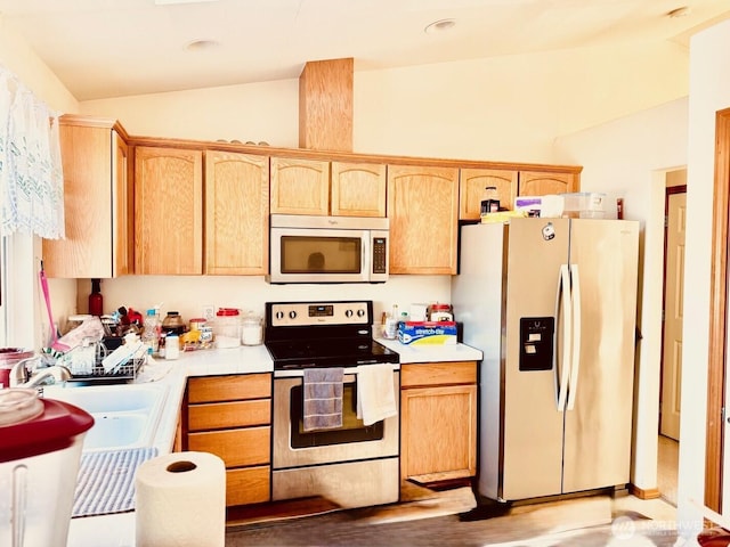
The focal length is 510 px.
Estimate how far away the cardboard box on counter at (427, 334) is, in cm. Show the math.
Endpoints: (397, 333), (457, 333)
Physical size ≈ 37.7 cm
Apparent size = 457 − 397 = 60 px
Depth = focal length × physical size ÷ apparent size = 510 × 37.7 ÷ 60 = 320.4 cm
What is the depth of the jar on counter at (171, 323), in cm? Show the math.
Endpoints: (174, 311), (174, 334)
Physical size ≈ 13.6 cm
Apparent size = 334 − 311 = 23 px
Depth = focal length × physical size ÷ apparent size = 510 × 13.6 ÷ 23 = 301.6 cm
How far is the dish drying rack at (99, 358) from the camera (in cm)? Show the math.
Endpoints: (64, 362), (146, 359)
Physical size ≈ 34.6 cm
Apparent size = √((146 − 64)² + (362 − 359)²) = 82 px
Depth = focal length × physical size ÷ apparent size = 510 × 34.6 ÷ 82 = 215.2 cm
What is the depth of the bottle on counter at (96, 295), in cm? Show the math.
Endpoints: (95, 278), (95, 316)
Physical size ≈ 21.5 cm
Apparent size = 316 − 278 = 38 px
Depth = focal length × physical size ÷ apparent size = 510 × 21.5 ÷ 38 = 288.6 cm
